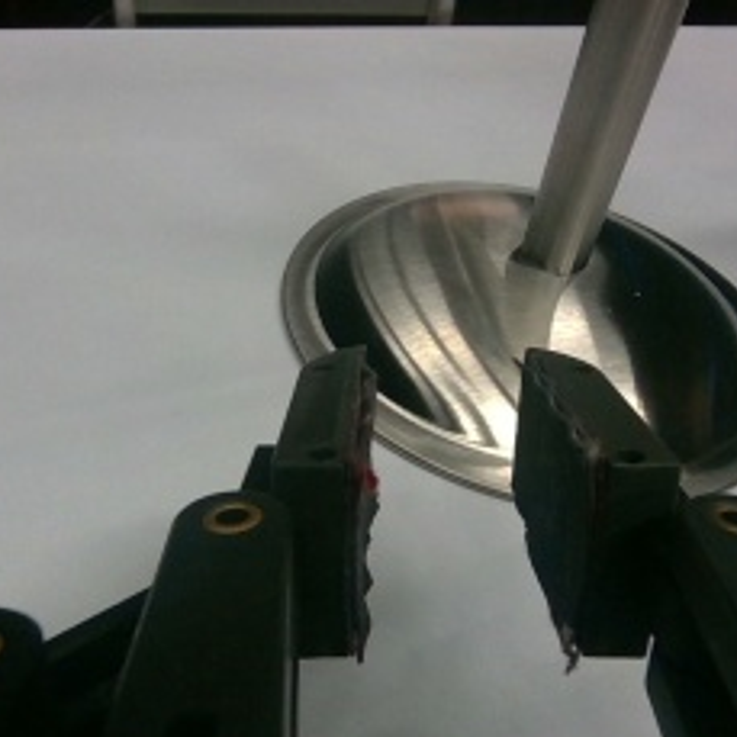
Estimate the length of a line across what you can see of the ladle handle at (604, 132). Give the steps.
Real span ≈ 1.8 cm
Opposite edges: (560, 117), (633, 142)
Apparent span = √((633 − 560)² + (142 − 117)²) = 77 px
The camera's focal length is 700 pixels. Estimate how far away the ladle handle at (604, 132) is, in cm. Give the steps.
Depth = focal length × real span / apparent span = 700 × 1.8 / 77 = 16.4 cm
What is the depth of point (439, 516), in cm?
15.0
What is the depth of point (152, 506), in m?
0.143
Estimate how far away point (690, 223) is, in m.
0.264
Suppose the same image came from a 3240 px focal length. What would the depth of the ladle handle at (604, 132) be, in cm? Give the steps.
Depth = focal length × real span / apparent span = 3240 × 1.8 / 77 = 75.7 cm
